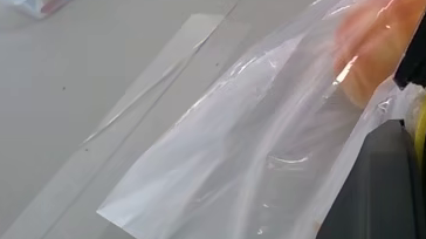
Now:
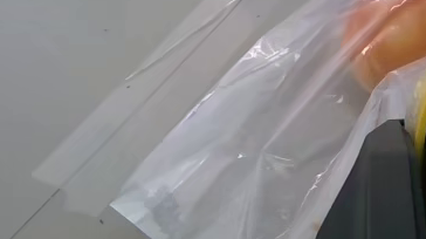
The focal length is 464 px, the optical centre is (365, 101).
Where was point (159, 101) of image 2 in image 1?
[120, 162]
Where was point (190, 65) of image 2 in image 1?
[150, 120]
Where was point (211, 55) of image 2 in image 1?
[171, 109]
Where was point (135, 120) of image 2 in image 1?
[95, 185]
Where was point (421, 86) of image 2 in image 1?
moved
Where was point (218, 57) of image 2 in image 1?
[178, 111]
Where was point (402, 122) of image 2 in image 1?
on the gripper
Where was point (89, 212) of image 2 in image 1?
out of view
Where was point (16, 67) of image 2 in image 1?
out of view
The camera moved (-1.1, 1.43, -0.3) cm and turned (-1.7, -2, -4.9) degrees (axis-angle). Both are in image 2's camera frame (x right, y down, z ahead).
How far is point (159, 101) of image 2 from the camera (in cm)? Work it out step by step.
Same point in image 1: (120, 162)
Lens distortion: small
With the camera's turn undone = (120, 162) rotated by (1.7, 2, 4.9) degrees = (137, 127)
Parallax in y = 127 - 101 = 26 px
Pixels from centre = 127 - 101 = 26 px
Depth = (focal length * move down - pixels from centre * move ahead) / parallax = (464 * 1.43 - 26 * (-0.3)) / 26 = (663.52 - (-7.8)) / 26 = 671.32 / 26 = 25.8 cm
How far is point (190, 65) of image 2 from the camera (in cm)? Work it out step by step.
Same point in image 1: (150, 120)
Lens distortion: small
With the camera's turn undone = (150, 120) rotated by (1.7, 2, 4.9) degrees = (169, 89)
Parallax in y = 89 - 65 = 24 px
Pixels from centre = 89 - 101 = -12 px
Depth = (focal length * move down - pixels from centre * move ahead) / parallax = (464 * 1.43 - (-12) * (-0.3)) / 24 = (663.52 - 3.6) / 24 = 659.92 / 24 = 27.5 cm
